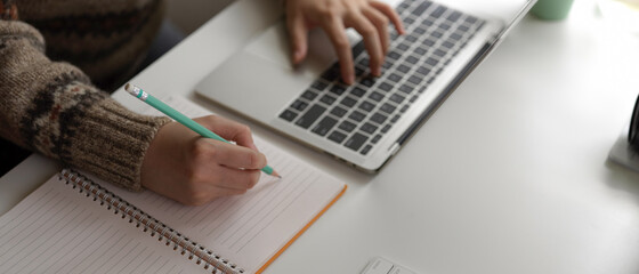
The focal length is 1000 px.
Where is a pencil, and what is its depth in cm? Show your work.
Pixel: (182, 119)
Edges: (124, 86), (281, 177)
Size in the image = √((281 − 124)² + (177 − 86)²) = 181 px
Real size ≈ 16.5 cm
Distance from the camera = focal length × real size ÷ size in the image = 1000 × 16.5 ÷ 181 = 91.2 cm
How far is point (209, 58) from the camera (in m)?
1.111
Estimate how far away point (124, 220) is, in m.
0.950
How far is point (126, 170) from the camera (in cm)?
96.4
